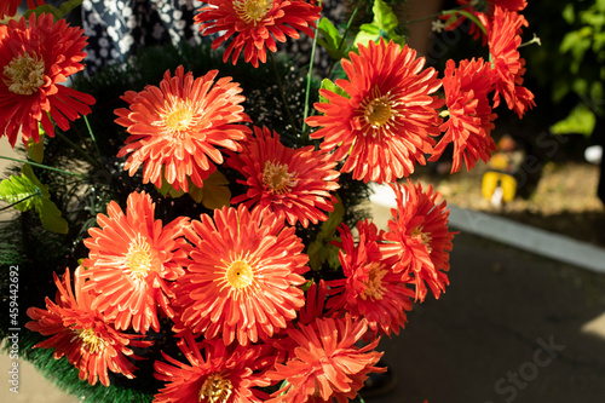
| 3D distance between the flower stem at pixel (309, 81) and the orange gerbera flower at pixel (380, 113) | 7.9 centimetres |
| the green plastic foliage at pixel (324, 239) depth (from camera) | 63.7 centimetres |
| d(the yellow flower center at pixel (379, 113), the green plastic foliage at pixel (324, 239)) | 13.0 centimetres |
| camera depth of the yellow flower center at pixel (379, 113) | 55.5 centimetres |
